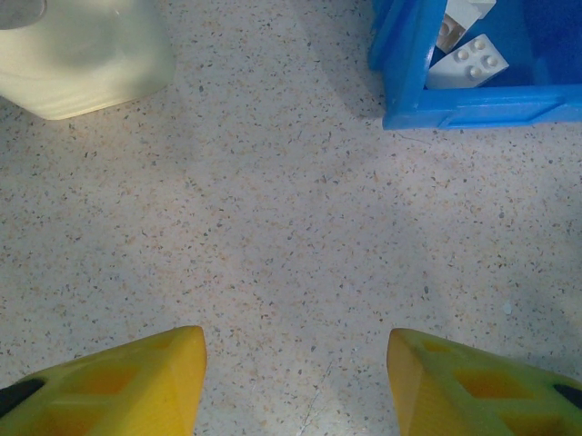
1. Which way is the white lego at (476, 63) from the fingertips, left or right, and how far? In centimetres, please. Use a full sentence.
The lateral move that lines the hand up with the white lego at (476, 63) is 13.5 centimetres to the right.
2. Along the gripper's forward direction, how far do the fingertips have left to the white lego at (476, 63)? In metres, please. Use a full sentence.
Counting only the direction the gripper points, the white lego at (476, 63) is ahead of the jaw tips by 0.226 metres.
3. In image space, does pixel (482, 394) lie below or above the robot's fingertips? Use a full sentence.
In the photo, pixel (482, 394) is below the robot's fingertips.
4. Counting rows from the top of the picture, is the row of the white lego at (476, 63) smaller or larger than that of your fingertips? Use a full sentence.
The row number is smaller for the white lego at (476, 63).
